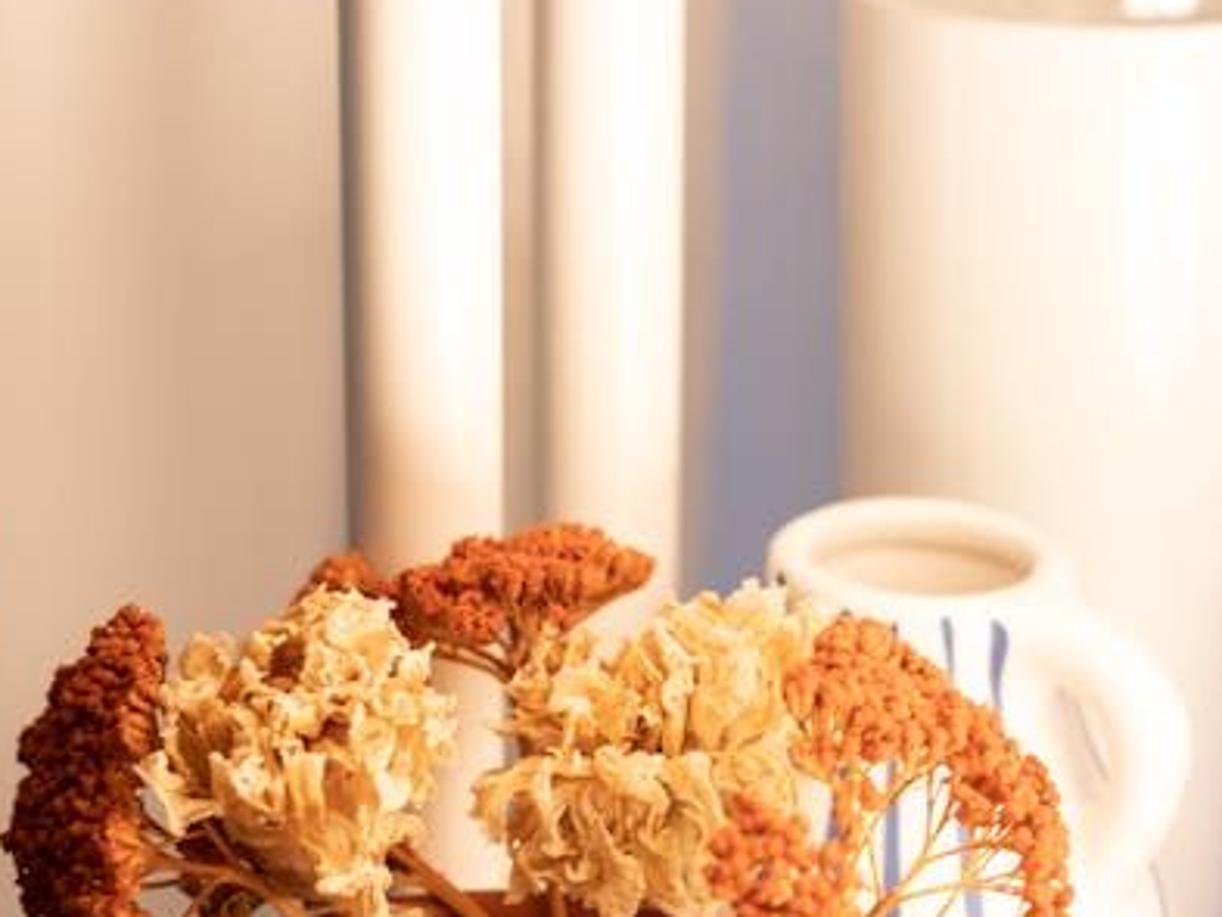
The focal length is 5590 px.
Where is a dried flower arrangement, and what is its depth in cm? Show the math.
Position in the image: (573, 803)
Endpoints: (23, 794), (1058, 831)
Size in the image = √((1058 − 23)² + (831 − 794)²) = 1036 px
Real size ≈ 20.0 cm
Distance from the camera = focal length × real size ÷ size in the image = 5590 × 20.0 ÷ 1036 = 107.9 cm
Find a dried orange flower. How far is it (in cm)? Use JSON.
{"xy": [94, 847], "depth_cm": 107.8}
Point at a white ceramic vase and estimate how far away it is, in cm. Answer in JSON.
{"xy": [1102, 797], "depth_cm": 116.0}
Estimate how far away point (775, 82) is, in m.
1.496
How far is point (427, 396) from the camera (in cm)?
124.9
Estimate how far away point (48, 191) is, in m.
1.322
